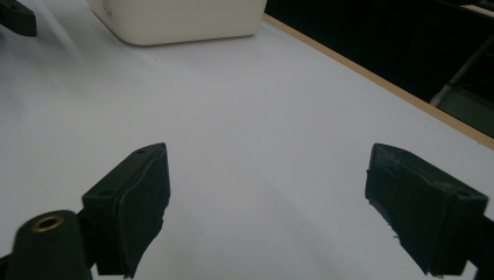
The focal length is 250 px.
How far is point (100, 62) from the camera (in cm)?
28.5
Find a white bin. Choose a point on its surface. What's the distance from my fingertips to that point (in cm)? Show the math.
Where the fingertips would meet: at (266, 154), depth: about 11.2 cm
White bin: at (146, 21), depth: about 30.9 cm
Ahead = object depth - fingertip depth = 30.9 - 11.2 = 19.7 cm
Right of the fingertips: about -13.2 cm
Down from the fingertips: about -15.1 cm
Distance = sqrt(ahead^2 + right^2 + down^2) = sqrt(19.7^2 + (-13.2)^2 + (-15.1)^2) = 28.1 cm
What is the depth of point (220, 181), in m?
0.198
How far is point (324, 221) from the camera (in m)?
0.192
